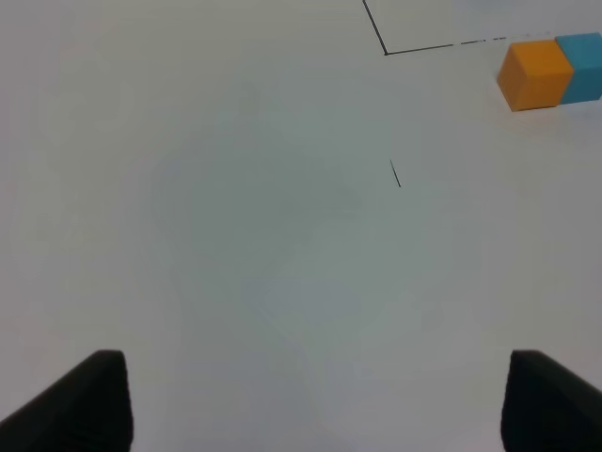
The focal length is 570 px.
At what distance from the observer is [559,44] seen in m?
0.456

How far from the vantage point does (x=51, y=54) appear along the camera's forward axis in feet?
1.685

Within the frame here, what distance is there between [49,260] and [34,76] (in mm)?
199

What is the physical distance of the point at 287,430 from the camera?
0.314 m

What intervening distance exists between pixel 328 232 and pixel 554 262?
0.493 feet

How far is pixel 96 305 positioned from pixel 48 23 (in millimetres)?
321

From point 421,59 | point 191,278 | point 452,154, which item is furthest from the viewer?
point 421,59

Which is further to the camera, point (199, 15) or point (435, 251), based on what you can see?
point (199, 15)

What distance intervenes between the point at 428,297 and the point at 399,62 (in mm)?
238

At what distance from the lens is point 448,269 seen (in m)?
0.376

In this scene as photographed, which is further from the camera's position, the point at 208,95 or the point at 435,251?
the point at 208,95

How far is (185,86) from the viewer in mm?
488

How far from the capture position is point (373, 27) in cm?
53.8

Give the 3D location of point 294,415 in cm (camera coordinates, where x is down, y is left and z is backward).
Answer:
(10.3, 0.6, -31.9)

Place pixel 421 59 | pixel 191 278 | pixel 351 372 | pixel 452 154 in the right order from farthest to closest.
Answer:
1. pixel 421 59
2. pixel 452 154
3. pixel 191 278
4. pixel 351 372

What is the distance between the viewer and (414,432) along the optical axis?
1.027 feet

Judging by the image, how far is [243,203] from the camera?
1.348ft

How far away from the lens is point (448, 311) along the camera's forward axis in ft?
1.174

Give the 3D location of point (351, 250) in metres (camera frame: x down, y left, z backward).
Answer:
(0.014, -0.031, -0.386)

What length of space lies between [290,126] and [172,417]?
0.242m

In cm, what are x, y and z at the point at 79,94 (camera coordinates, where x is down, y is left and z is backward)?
(-11.3, 19.0, -48.1)

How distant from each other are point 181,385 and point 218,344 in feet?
0.105

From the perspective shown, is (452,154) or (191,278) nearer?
(191,278)
